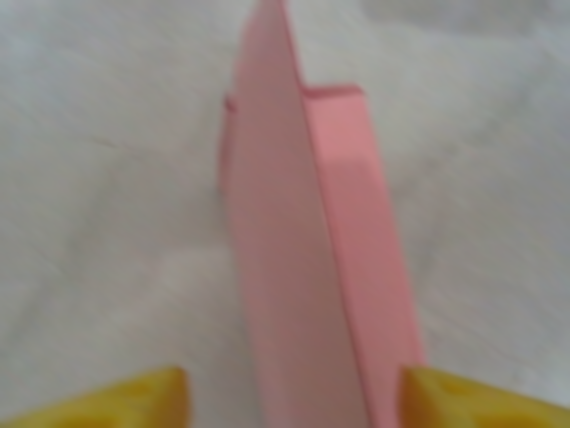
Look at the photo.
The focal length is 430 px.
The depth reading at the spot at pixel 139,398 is 7.4 centimeters.
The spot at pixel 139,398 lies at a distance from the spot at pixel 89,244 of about 14.9 centimeters.
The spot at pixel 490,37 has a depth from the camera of 27.4 centimeters.
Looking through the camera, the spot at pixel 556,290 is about 24.4 centimeters away.
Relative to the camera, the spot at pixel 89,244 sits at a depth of 20.5 centimeters.
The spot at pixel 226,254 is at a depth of 21.5 centimeters.
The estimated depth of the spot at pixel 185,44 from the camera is 23.5 centimeters.
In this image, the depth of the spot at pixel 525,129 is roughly 26.4 centimeters.
